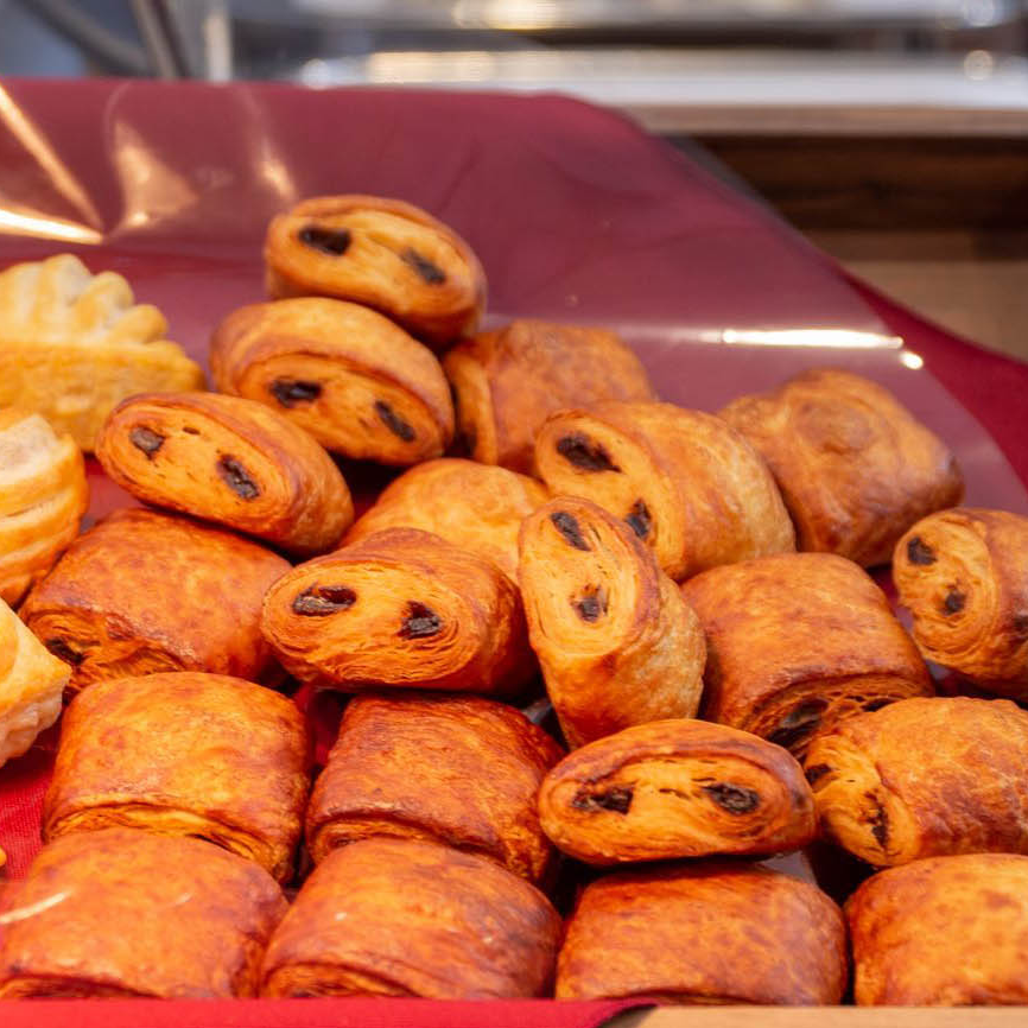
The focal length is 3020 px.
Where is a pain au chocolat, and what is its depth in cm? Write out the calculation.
Pixel: (412, 930)
Edge pixels: (273, 931), (562, 925)
Apparent size = √((562 - 273)² + (931 - 925)²) = 289 px
Actual size ≈ 6.4 cm
Depth = focal length · actual size / apparent size = 3020 · 6.4 / 289 = 66.9 cm
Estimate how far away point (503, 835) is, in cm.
70.5
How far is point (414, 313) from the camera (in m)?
0.824
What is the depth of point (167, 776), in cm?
71.5
